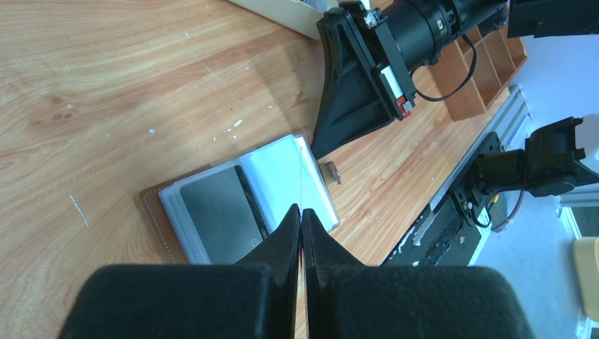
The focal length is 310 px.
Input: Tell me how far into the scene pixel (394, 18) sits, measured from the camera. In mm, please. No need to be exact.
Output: 241
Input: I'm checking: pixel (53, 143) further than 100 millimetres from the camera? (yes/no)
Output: Yes.
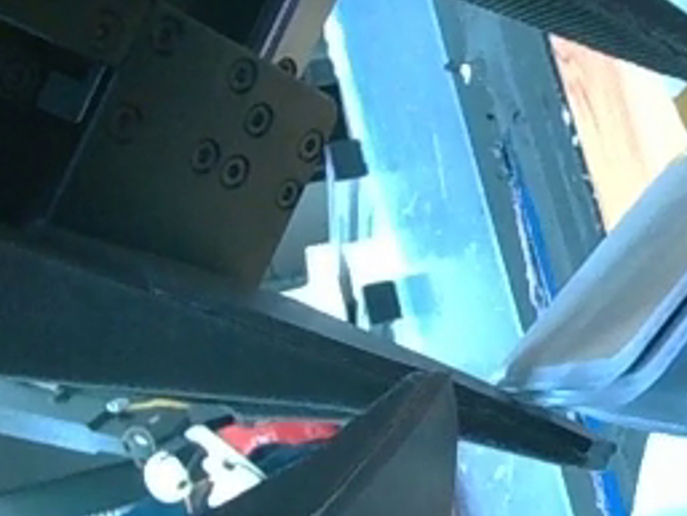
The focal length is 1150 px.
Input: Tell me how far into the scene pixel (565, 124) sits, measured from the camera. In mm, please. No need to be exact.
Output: 322
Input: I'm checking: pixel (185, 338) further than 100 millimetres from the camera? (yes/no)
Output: Yes.
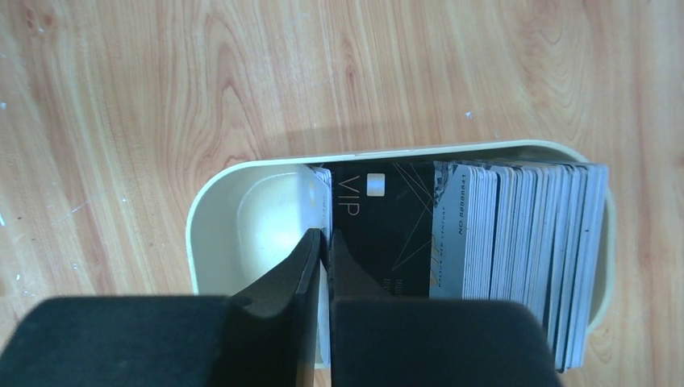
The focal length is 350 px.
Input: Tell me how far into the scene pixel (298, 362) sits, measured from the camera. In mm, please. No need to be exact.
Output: 66
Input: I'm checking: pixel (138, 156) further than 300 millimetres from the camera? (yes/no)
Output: No.
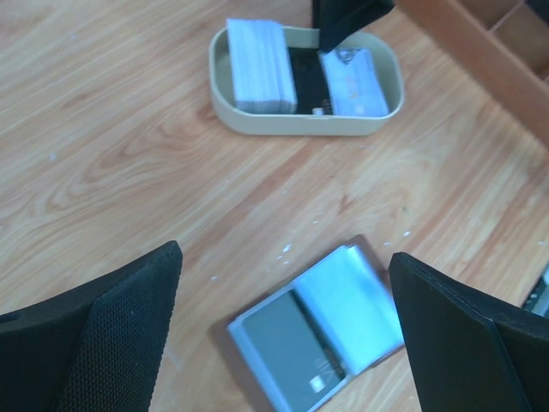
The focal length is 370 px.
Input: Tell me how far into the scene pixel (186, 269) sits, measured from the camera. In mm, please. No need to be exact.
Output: 319
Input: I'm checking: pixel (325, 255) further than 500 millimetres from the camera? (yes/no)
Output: No.
